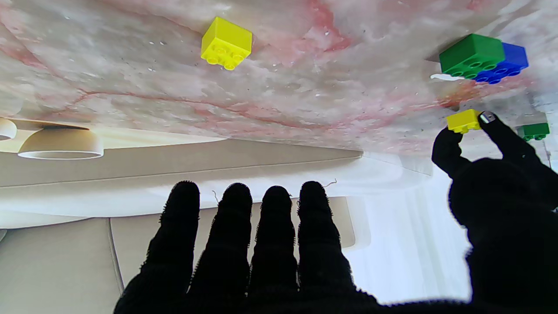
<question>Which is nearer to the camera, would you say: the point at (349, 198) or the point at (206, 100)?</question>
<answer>The point at (206, 100)</answer>
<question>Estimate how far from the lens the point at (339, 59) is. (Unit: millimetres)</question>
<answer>234 mm</answer>
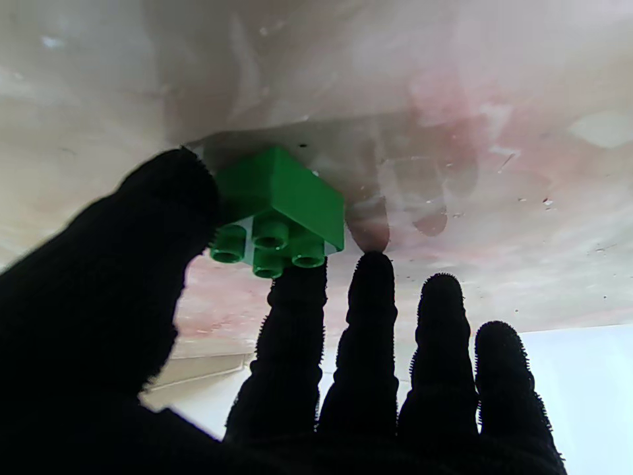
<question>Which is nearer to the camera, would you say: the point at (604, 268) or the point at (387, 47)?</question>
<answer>The point at (387, 47)</answer>
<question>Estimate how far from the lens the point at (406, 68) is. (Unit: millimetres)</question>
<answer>79 mm</answer>
